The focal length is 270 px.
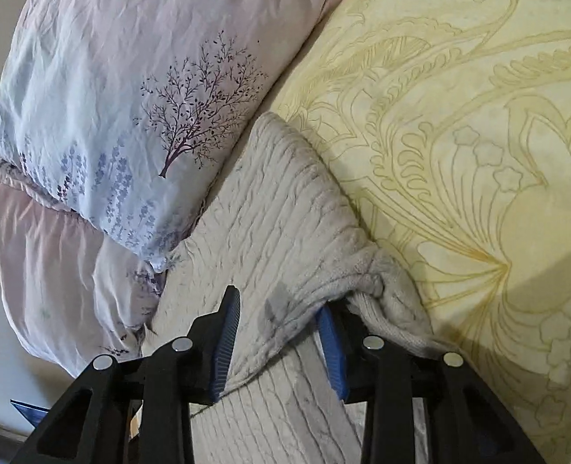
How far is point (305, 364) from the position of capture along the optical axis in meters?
0.126

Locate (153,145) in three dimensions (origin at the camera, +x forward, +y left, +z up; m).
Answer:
(0.215, 0.118, 0.078)

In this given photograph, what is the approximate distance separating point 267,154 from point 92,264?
13.04 inches

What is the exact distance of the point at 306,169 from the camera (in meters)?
0.147

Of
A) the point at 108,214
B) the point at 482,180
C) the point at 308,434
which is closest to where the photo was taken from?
the point at 482,180

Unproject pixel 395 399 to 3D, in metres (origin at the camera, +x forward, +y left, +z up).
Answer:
(0.055, -0.028, -0.043)

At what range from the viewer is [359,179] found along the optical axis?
13.2 cm

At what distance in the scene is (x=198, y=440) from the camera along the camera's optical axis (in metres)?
0.198

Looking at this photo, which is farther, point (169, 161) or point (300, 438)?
point (169, 161)

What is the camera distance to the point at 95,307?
1.170 ft

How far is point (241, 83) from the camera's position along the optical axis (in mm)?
200

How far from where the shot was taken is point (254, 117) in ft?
0.794

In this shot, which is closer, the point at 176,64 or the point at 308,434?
the point at 308,434

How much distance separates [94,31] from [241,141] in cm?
18.6

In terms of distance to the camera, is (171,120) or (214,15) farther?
(171,120)

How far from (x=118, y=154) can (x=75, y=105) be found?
72 mm

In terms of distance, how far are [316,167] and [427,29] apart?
0.109 metres

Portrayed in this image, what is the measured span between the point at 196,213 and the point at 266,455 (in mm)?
239

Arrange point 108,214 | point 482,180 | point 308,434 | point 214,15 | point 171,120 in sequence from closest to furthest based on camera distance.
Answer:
point 482,180 → point 308,434 → point 214,15 → point 171,120 → point 108,214

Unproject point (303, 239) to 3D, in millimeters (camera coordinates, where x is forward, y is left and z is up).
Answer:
(135, -9, -4)

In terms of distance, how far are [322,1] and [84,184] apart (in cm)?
30.8

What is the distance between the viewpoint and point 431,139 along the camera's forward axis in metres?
0.101

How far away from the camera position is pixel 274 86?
8.77 inches
